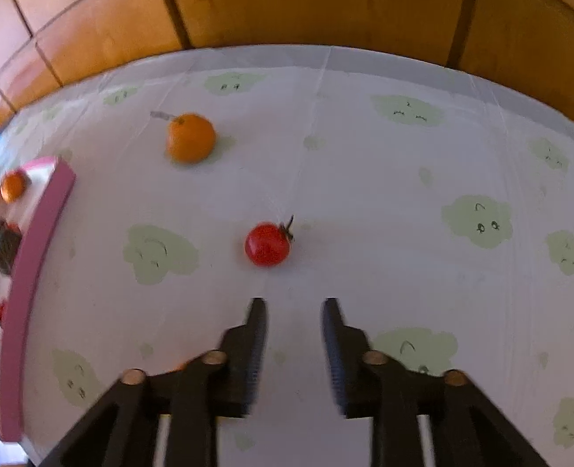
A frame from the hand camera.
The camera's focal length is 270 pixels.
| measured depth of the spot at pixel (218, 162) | 8.1 inches |
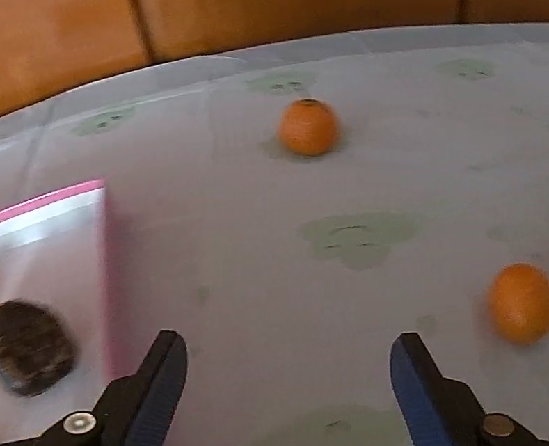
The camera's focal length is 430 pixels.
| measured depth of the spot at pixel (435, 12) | 18.1 inches |
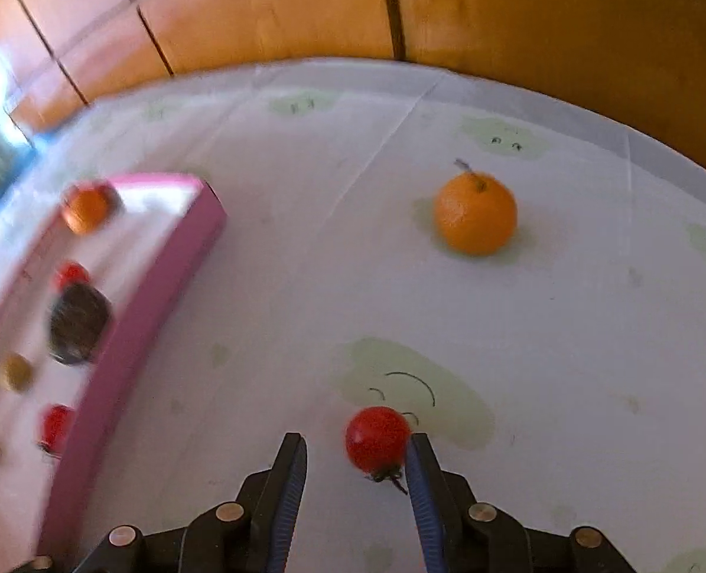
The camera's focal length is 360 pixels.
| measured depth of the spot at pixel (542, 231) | 7.0 inches |
